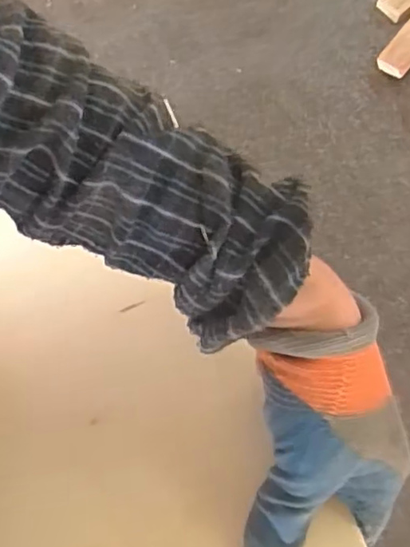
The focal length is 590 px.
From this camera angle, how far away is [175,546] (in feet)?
1.119

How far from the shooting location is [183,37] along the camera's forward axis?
0.634 m

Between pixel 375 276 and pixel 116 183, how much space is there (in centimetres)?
37.0

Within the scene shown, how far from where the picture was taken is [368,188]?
59.8 cm

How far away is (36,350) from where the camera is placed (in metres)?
0.449

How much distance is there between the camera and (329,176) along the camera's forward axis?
23.59 inches

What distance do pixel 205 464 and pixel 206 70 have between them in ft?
1.375

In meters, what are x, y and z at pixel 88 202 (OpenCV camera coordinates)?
(-0.056, -0.035, 0.290)

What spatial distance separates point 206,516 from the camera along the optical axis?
34.5 cm

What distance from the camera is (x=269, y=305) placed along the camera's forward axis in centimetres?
27.5

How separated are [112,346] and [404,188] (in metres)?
0.346

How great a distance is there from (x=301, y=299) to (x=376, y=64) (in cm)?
42.7

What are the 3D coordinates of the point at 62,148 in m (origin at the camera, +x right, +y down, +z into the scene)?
(-0.064, -0.058, 0.270)

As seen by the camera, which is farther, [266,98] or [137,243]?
[266,98]

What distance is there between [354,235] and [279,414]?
0.327m

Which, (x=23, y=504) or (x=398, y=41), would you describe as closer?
(x=23, y=504)

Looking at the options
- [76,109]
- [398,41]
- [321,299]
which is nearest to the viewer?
[76,109]

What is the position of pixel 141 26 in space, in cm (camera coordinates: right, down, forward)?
(-7.1, -27.3, 63.4)

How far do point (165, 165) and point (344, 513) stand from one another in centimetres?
20.0

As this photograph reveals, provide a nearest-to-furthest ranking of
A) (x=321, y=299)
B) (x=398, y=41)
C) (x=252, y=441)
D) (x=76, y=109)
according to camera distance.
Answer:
(x=76, y=109) → (x=321, y=299) → (x=252, y=441) → (x=398, y=41)

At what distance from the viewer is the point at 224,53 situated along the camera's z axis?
628 mm

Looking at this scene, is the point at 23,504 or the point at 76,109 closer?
the point at 76,109

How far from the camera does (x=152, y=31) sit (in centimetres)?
63.3
